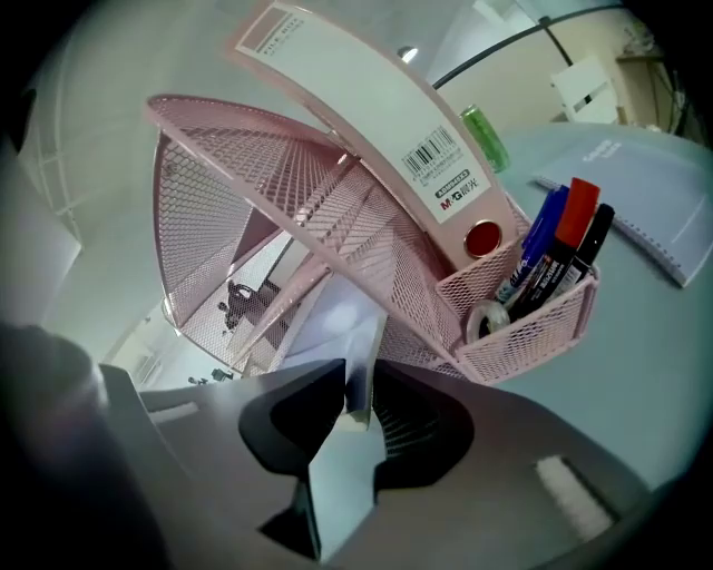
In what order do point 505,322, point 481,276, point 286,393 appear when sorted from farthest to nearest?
point 481,276, point 505,322, point 286,393

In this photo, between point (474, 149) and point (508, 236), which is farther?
point (508, 236)

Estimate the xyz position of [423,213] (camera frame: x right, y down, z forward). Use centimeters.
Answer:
(4.3, -4.2, 10.1)

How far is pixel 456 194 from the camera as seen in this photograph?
8.9 cm

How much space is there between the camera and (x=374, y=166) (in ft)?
0.29

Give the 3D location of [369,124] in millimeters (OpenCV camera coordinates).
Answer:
(6, -85, 74)

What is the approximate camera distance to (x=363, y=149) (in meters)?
0.08

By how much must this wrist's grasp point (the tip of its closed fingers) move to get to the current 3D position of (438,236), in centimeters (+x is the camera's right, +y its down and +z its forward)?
(6.3, -8.2, 0.2)

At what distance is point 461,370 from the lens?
0.09 metres

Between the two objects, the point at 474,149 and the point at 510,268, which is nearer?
the point at 474,149

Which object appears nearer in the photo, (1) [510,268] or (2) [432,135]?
(2) [432,135]

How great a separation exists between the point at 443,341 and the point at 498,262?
0.234 ft

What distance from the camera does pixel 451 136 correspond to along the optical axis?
70mm

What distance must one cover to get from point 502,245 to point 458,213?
4.0 centimetres

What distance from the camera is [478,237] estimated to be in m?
0.10

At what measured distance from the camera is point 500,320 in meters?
0.09

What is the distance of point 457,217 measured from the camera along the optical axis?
9.8cm

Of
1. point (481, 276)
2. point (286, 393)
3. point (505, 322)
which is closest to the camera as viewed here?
point (286, 393)

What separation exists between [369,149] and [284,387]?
13.1cm

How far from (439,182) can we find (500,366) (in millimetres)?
135

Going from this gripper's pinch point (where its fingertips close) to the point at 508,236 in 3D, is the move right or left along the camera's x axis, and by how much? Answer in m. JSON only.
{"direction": "right", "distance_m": 0.117}

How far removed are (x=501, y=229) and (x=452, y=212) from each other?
0.04 m

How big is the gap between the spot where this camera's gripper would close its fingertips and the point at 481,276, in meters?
0.11

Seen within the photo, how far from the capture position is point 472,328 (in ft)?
0.39

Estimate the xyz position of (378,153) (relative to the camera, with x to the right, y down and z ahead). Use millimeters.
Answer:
(12, -72, 83)

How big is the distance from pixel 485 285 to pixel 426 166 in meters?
0.10
